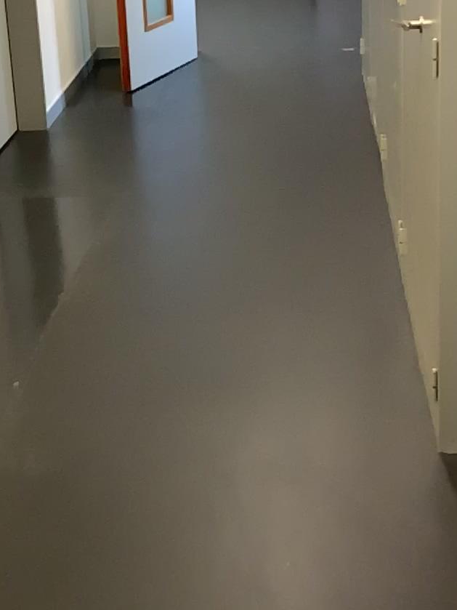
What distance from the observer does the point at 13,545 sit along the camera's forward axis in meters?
2.59

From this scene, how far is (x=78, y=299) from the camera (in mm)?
3809

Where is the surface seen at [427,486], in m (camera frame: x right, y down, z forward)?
(0.45, 0.40, 2.76)

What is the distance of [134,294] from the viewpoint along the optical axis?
3839 millimetres

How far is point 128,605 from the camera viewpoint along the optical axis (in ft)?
7.87

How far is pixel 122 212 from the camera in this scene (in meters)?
4.58

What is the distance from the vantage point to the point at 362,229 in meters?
4.31

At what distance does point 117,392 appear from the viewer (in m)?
3.22

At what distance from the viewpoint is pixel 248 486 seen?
2.78 meters

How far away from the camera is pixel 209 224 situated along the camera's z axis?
14.5ft

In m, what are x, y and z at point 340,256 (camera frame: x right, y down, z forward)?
(0.39, -0.17, 4.07)
